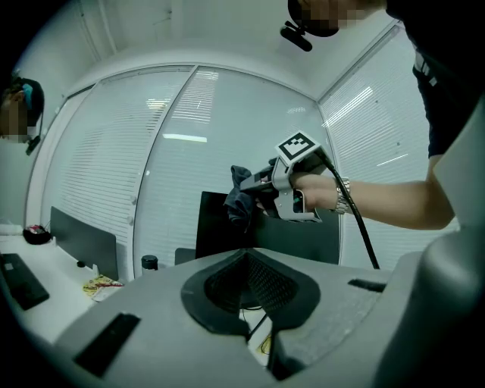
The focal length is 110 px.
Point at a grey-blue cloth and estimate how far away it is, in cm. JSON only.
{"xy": [239, 204], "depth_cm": 25.8}
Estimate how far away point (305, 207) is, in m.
0.176
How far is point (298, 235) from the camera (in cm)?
38.9
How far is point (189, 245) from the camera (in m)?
0.470
